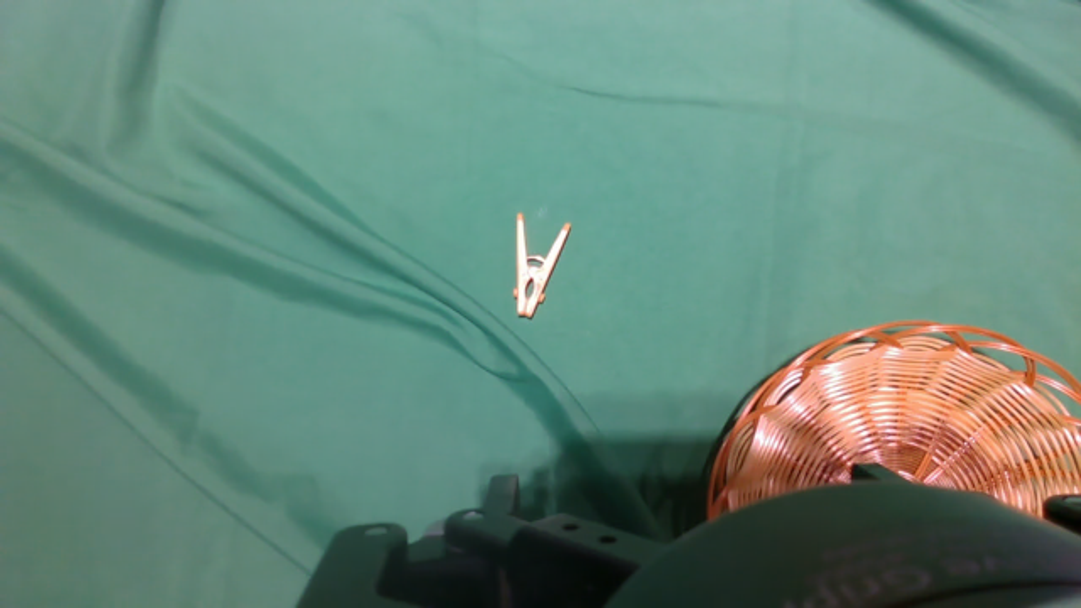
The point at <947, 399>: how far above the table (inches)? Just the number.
0.6

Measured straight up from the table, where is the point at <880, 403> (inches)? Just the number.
0.6

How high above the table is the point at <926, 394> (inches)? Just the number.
0.7

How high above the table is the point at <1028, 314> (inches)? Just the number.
0.0

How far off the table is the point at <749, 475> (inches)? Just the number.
0.9

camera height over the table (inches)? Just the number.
16.6

